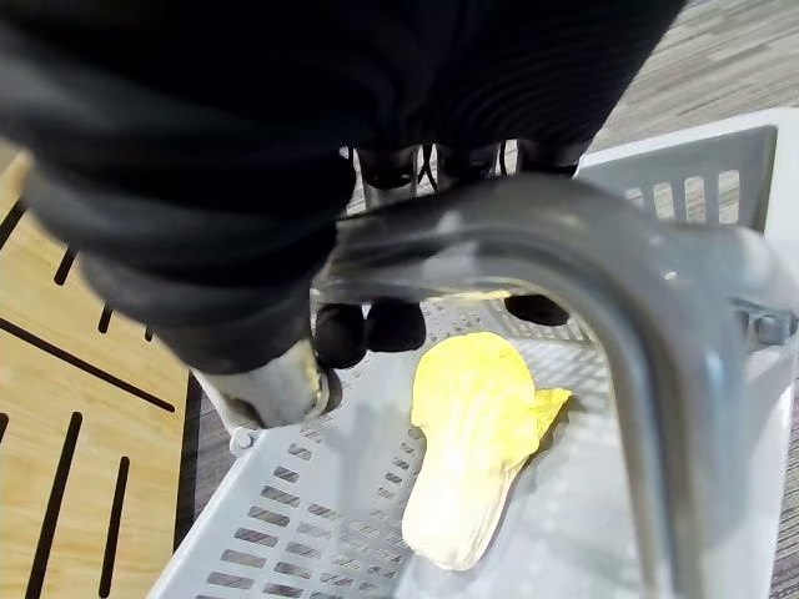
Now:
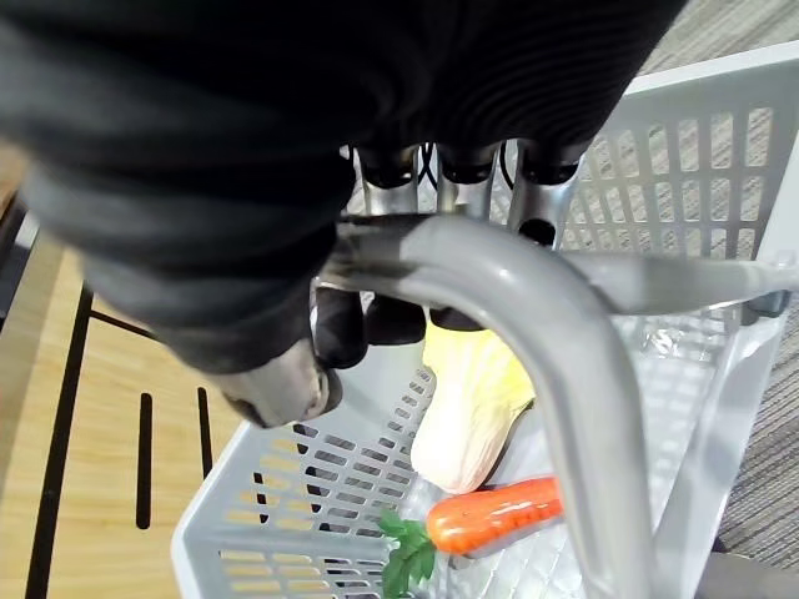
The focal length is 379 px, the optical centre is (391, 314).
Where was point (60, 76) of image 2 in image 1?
on the gripper
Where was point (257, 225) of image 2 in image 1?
on the gripper
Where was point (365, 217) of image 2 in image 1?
on the gripper
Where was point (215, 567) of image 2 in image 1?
out of view
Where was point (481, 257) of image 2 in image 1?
moved
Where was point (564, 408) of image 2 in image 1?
moved
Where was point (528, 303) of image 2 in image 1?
moved
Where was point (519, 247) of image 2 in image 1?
moved
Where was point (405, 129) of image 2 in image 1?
on the gripper
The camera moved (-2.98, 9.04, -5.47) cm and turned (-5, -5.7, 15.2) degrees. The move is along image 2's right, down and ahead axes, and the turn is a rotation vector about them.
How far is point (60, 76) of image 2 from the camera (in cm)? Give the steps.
In image 1: it moves with the camera, so can't triangulate
Depth by eye ≈ 3.9 cm
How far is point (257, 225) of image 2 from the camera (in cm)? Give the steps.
In image 1: it moves with the camera, so can't triangulate
Depth by eye ≈ 5.2 cm
